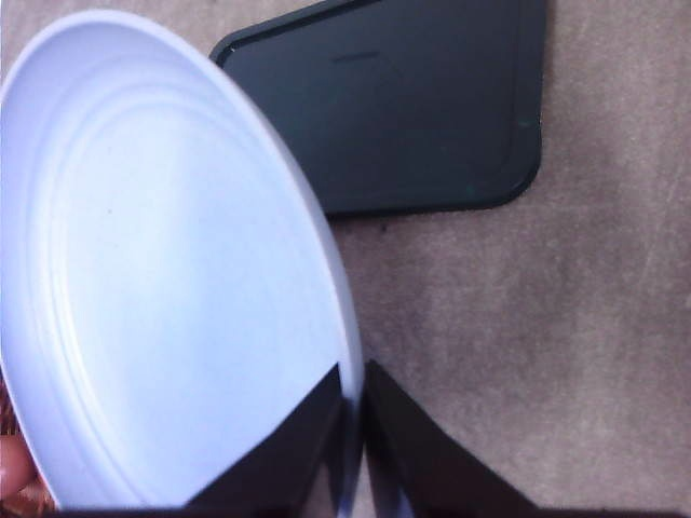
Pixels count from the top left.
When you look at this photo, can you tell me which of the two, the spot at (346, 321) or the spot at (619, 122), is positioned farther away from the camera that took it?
The spot at (619, 122).
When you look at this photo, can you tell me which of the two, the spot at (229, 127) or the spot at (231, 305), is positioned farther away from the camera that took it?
The spot at (231, 305).
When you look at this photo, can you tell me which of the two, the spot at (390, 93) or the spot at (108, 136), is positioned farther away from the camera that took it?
The spot at (390, 93).
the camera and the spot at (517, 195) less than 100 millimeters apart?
No.
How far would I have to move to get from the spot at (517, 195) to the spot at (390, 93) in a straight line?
Approximately 106 millimeters.
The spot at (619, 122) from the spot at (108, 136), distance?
Approximately 215 millimeters.
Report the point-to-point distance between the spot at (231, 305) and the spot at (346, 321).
Approximately 73 millimeters.
